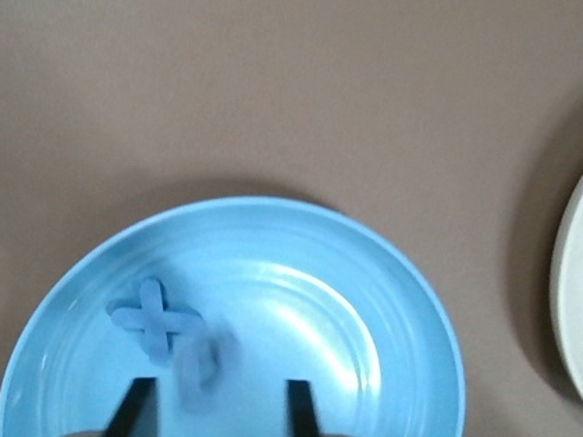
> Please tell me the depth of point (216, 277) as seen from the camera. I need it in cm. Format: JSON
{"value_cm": 22.8}
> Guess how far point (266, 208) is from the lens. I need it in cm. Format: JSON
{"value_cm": 21.1}
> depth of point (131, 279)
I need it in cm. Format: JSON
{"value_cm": 21.6}
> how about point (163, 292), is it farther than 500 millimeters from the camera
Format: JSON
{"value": false}
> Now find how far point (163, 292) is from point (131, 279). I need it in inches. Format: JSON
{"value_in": 0.6}
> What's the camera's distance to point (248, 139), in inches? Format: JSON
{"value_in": 9.1}
